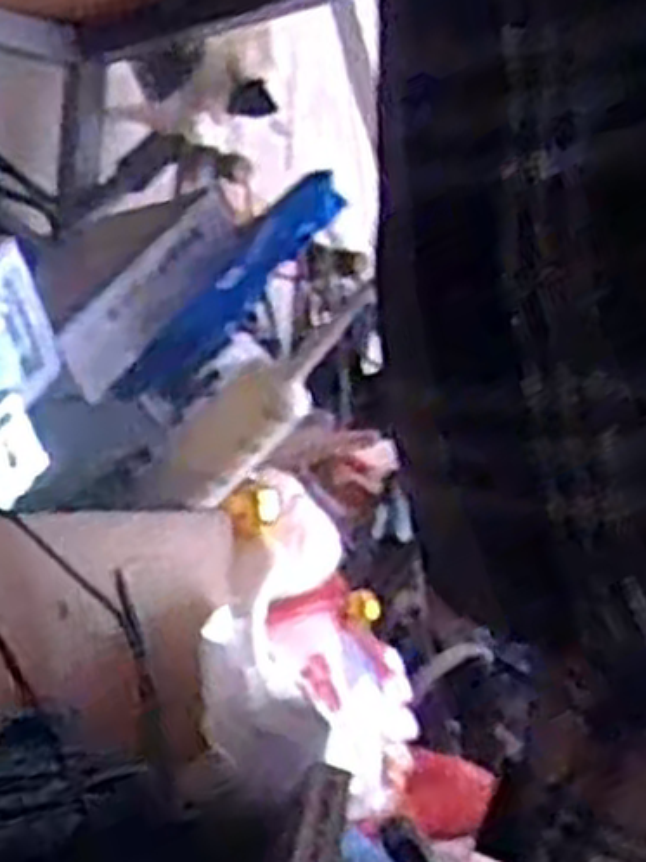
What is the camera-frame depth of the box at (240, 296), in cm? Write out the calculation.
Edges: (330, 171), (131, 398)
Real size across the line of sight ≈ 16.3 cm
Apparent size = √((330 − 131)² + (398 − 171)²) = 302 px
Focal length ≈ 1370 px
Depth = focal length × real size / apparent size = 1370 × 16.3 / 302 = 73.9 cm
